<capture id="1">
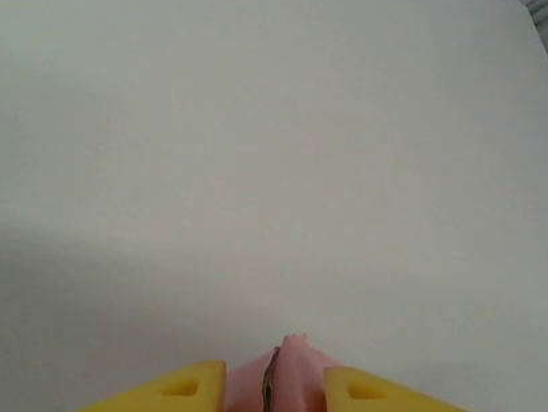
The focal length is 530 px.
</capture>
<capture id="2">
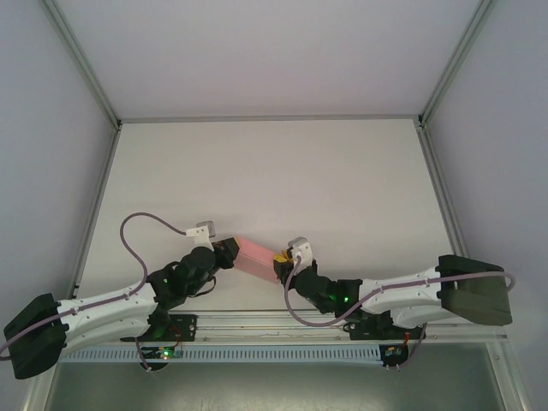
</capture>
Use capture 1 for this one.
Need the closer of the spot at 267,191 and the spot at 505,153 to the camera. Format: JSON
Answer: {"answer": "spot at 267,191"}
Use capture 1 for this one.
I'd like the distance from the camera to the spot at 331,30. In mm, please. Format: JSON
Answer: {"answer_mm": 331}
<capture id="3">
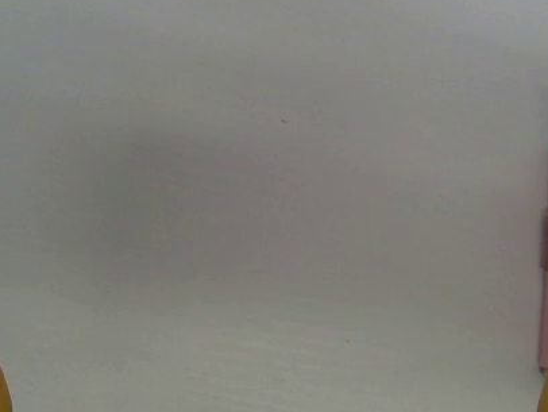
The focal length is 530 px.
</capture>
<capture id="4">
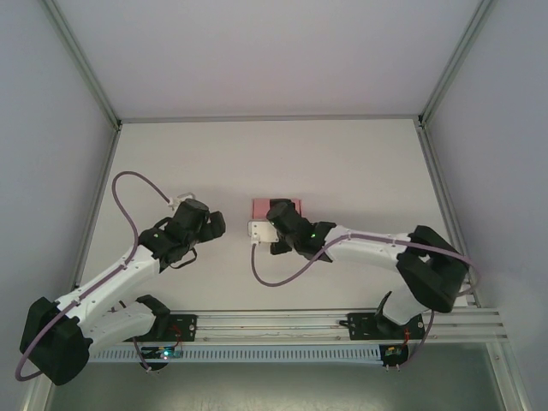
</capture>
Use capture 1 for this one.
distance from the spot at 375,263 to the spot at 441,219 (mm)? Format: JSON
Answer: {"answer_mm": 82}
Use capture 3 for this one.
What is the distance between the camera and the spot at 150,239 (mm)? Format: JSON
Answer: {"answer_mm": 192}
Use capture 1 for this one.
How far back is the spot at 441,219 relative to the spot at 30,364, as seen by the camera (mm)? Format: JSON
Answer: {"answer_mm": 179}
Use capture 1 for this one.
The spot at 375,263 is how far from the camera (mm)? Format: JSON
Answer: {"answer_mm": 272}
